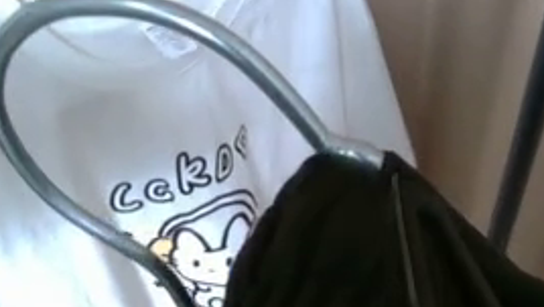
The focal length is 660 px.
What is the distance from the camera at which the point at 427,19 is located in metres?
0.742

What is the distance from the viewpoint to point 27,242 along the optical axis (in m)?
0.523

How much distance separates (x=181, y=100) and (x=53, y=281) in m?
0.187

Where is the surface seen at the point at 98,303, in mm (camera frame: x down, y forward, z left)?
(141, 611, 163)

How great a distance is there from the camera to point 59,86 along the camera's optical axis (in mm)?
485

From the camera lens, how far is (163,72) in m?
0.535

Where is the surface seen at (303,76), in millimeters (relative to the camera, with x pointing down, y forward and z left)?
(-75, 665, -31)

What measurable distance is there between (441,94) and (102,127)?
419mm

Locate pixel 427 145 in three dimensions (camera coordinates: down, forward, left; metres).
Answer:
(-0.010, 0.844, -0.200)

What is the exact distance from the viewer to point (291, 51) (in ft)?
2.100

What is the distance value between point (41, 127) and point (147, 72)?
9.0 cm

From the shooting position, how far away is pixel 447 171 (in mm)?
831

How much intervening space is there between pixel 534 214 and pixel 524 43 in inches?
11.94

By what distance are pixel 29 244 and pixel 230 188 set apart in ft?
0.625

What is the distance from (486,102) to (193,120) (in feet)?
1.064

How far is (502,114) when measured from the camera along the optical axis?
0.695m

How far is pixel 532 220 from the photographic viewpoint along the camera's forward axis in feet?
2.782

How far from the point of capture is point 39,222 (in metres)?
0.523
